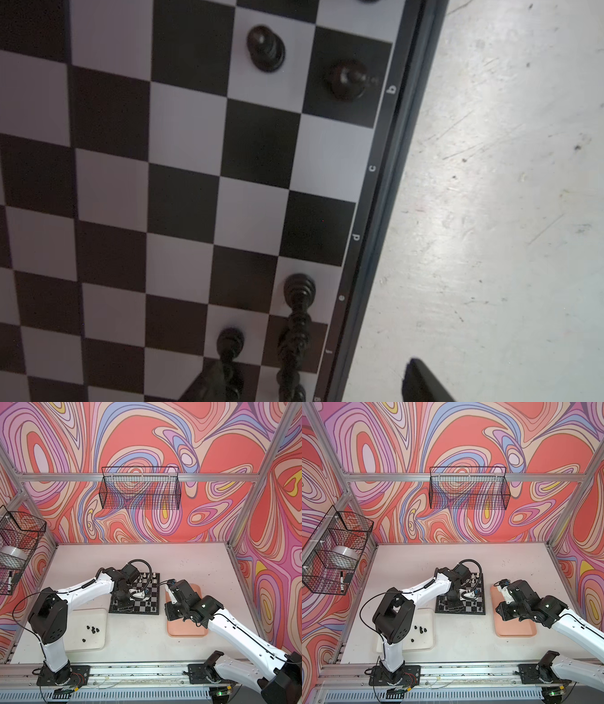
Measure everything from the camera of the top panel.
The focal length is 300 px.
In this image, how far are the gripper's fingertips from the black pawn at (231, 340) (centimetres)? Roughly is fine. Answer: 5 cm
